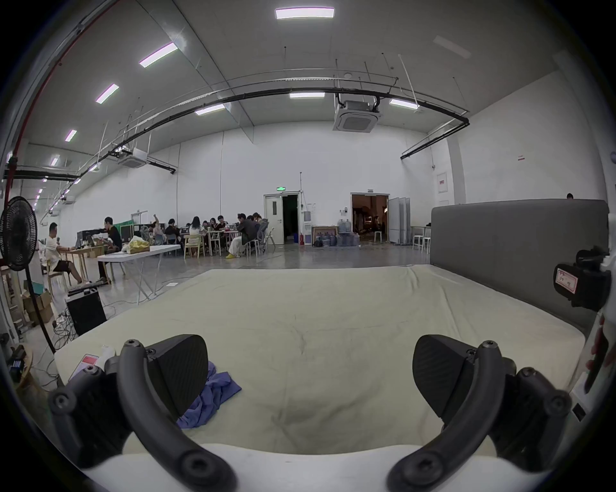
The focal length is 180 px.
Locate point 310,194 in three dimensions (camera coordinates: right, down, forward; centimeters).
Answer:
(7.1, -203.2, 700.3)

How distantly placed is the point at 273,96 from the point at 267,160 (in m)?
2.65

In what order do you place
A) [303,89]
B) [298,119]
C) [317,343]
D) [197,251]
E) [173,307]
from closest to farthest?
[317,343]
[173,307]
[303,89]
[197,251]
[298,119]

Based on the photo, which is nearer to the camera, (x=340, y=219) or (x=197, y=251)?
(x=197, y=251)

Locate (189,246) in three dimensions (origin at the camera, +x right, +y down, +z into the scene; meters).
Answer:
(-3.498, 0.011, 4.643)

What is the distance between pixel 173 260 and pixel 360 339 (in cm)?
568.8

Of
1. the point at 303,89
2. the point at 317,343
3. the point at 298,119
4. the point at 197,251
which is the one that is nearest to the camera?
the point at 317,343

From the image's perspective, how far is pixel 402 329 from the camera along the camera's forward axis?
54.7cm

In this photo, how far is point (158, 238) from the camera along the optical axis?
471.0 centimetres

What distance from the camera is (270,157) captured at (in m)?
6.80

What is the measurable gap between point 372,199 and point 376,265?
4620mm

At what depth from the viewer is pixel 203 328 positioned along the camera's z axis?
57.0 centimetres

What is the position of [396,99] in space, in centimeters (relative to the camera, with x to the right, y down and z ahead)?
(195.6, -326.7, 285.6)

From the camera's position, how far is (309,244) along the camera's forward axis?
22.887 ft

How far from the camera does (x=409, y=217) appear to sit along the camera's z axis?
239.07 inches

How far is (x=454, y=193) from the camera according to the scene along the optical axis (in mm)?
5624

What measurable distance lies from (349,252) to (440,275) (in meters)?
4.25

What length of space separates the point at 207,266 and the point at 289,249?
3042mm

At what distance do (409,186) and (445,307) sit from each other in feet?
25.82

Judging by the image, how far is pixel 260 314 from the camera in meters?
0.71

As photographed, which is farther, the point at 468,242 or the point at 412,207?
the point at 412,207

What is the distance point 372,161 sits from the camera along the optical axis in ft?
22.37

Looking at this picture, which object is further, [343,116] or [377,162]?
[377,162]
